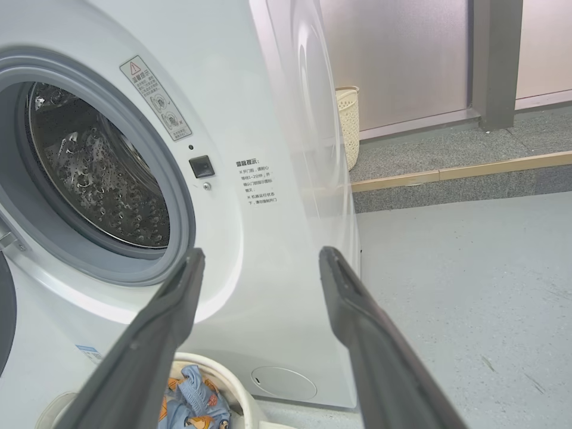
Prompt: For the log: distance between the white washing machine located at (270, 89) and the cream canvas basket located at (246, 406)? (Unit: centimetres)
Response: Approximately 35 centimetres.

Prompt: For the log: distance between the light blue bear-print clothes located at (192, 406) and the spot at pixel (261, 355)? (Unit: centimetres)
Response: Approximately 12 centimetres.

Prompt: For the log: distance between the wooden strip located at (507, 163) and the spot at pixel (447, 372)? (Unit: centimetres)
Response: Approximately 62 centimetres.

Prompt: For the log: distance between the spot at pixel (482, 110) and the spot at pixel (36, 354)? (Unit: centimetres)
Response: Approximately 140 centimetres.

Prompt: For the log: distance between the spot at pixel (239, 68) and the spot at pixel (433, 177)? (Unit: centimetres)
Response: Approximately 85 centimetres.

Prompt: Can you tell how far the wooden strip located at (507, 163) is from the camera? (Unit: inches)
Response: It's about 34 inches away.

